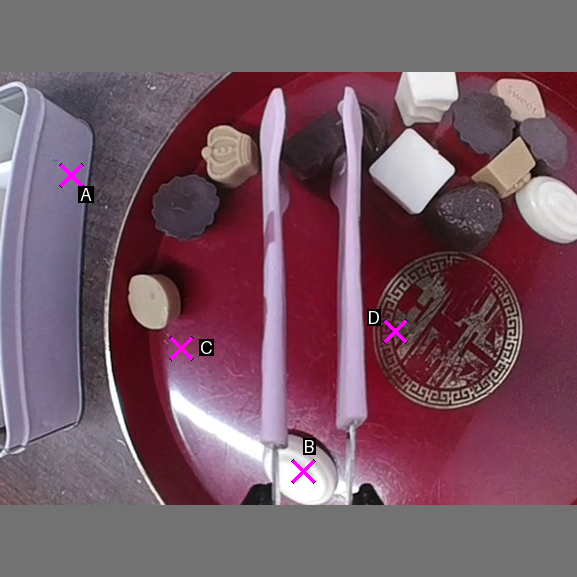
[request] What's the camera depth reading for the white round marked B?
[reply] 15.6 cm
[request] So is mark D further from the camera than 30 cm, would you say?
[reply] no
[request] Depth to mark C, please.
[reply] 17.8 cm
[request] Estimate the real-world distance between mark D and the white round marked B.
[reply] 7.3 cm
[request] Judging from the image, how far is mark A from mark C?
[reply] 10.8 cm
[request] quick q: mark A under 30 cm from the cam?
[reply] yes
